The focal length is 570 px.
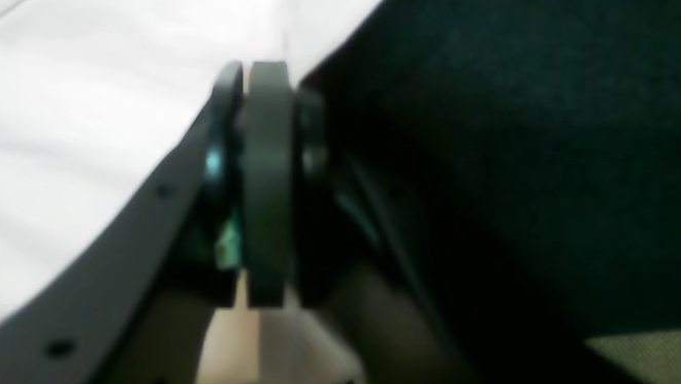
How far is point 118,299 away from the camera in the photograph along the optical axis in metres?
0.06

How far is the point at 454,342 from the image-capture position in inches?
2.43

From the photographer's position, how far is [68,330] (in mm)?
58

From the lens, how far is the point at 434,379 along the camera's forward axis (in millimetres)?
65

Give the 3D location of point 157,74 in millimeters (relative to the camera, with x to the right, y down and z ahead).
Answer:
(-47, -30, 140)

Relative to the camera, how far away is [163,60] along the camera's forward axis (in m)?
0.14

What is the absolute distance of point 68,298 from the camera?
0.206ft

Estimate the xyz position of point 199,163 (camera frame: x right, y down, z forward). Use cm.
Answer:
(-2.2, -0.4, 8.6)

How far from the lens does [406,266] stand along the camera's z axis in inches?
2.81

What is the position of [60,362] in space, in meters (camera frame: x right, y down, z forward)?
(-0.028, 0.017, 0.055)

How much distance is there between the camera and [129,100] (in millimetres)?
141

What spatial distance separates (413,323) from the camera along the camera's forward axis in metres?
0.07
